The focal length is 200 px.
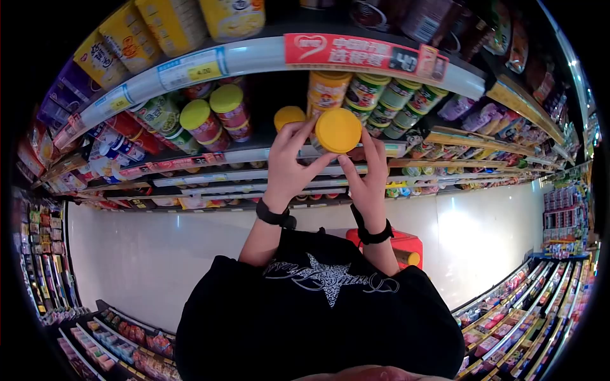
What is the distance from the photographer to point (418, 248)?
0.93 metres

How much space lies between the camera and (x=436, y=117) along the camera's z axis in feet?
1.14

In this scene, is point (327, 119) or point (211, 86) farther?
point (211, 86)

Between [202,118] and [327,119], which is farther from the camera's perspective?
[202,118]

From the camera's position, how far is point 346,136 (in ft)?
0.86

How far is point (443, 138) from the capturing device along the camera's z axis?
0.39 metres

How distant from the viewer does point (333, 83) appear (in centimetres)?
26.0

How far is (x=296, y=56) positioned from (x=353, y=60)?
61 mm

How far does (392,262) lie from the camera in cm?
34.4

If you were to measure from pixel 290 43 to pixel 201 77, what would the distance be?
0.352 feet

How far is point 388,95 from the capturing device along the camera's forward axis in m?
0.30

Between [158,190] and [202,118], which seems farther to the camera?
[158,190]

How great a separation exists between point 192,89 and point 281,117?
7.52 inches

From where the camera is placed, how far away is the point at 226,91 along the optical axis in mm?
303

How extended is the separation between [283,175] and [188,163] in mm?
317

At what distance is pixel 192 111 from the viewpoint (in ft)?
0.96

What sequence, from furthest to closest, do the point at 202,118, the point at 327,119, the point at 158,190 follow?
1. the point at 158,190
2. the point at 202,118
3. the point at 327,119

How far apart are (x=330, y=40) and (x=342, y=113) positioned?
11.3 centimetres

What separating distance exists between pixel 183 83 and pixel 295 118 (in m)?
0.24

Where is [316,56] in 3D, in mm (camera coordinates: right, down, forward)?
(7, -142, 169)

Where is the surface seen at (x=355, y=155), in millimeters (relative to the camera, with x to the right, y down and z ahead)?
(79, -61, 323)

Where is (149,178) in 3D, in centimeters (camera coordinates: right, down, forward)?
(-63.3, -4.9, 57.6)

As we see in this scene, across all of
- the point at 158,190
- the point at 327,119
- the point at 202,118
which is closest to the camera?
the point at 327,119
